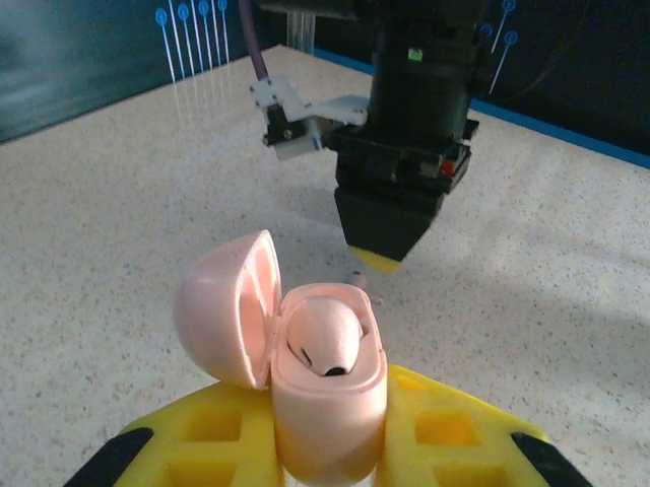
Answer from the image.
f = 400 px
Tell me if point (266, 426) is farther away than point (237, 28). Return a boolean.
False
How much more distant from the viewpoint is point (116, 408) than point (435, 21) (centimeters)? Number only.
5.3
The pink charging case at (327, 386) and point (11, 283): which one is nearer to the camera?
pink charging case at (327, 386)
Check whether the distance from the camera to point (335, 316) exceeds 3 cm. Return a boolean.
True
